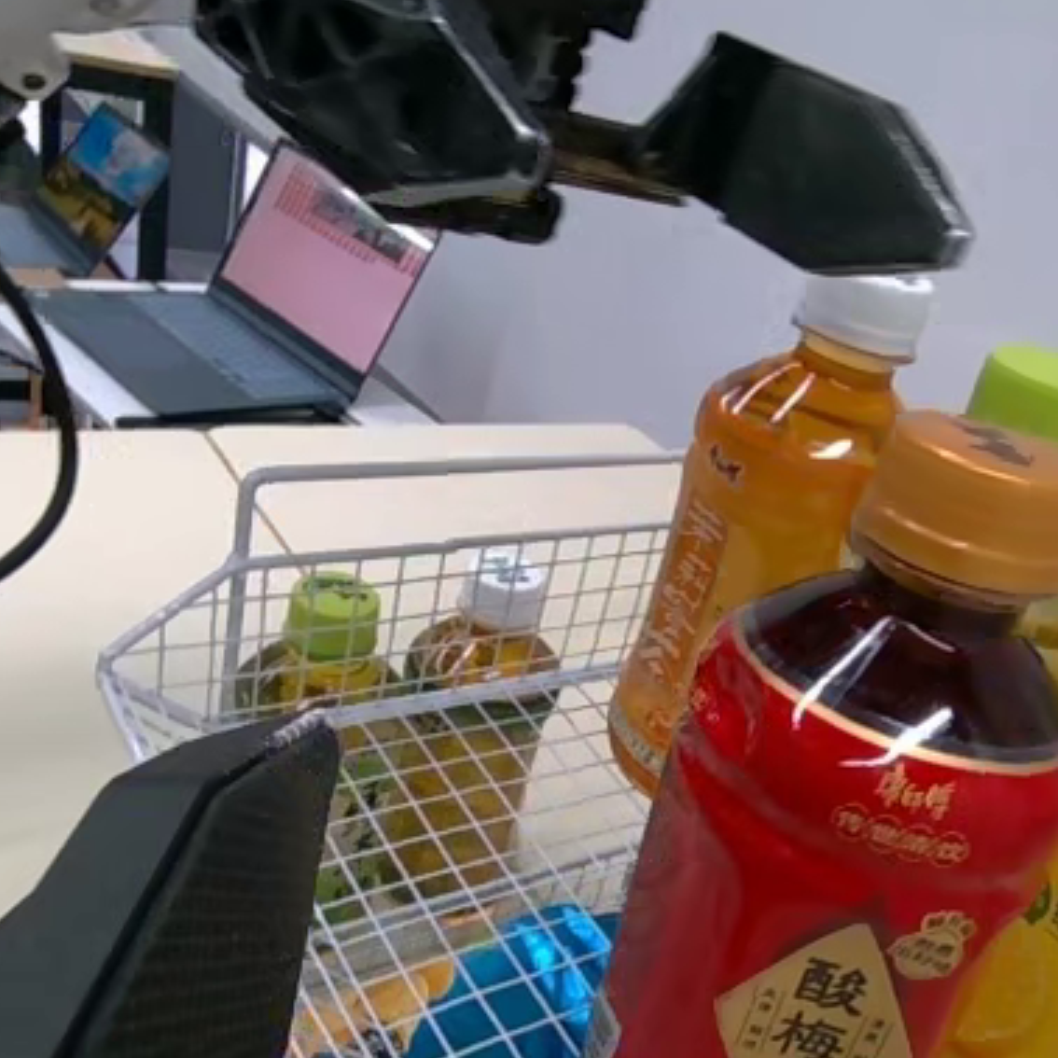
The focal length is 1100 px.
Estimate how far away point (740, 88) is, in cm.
18.8
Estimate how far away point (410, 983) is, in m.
0.294
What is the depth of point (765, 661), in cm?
15.7
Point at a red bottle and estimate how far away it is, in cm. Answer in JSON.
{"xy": [871, 779], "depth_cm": 14.3}
